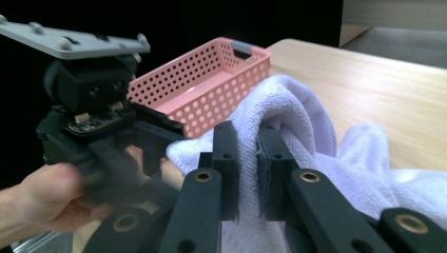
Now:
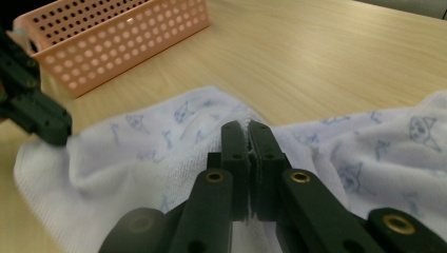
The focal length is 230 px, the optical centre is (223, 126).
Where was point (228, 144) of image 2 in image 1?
on the gripper
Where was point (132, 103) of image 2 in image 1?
hidden
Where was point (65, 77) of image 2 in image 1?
hidden
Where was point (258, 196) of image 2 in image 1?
on the gripper
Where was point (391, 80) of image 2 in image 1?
out of view
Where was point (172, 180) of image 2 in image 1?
out of view
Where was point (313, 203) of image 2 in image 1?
on the gripper
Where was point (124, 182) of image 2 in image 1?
out of view
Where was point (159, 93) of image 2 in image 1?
hidden
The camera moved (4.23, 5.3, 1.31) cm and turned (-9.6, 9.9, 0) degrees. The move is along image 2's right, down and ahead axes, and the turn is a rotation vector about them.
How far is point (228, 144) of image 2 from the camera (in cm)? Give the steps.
Same point in image 1: it moves with the camera, so can't triangulate
Depth ≈ 8.8 cm
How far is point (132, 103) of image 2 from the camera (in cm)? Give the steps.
Same point in image 1: hidden, so can't triangulate
Depth ≈ 32.2 cm
